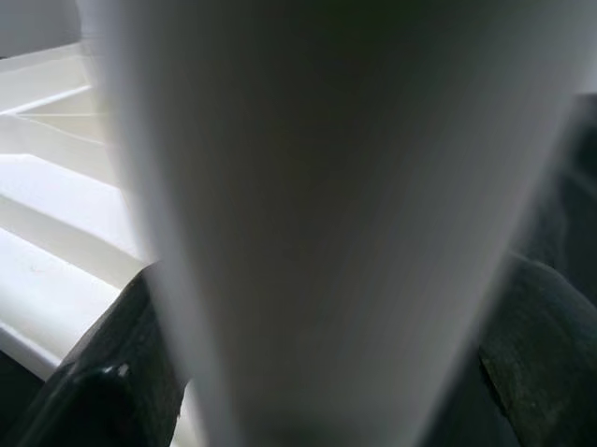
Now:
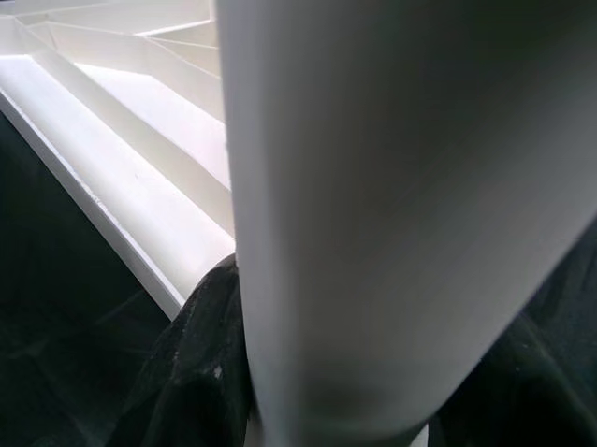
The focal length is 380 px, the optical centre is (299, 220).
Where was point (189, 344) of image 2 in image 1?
on the gripper
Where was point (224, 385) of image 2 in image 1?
on the gripper
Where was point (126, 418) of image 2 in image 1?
on the gripper
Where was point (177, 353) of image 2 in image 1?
on the gripper
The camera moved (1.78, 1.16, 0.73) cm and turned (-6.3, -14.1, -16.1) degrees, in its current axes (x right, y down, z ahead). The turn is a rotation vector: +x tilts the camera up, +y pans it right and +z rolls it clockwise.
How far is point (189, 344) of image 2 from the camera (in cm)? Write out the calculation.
Match in image 1: it moves with the camera, so can't triangulate
Estimated depth ~ 6.0 cm
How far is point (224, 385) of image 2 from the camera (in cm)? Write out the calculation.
Match in image 1: it moves with the camera, so can't triangulate
Estimated depth ~ 5.7 cm
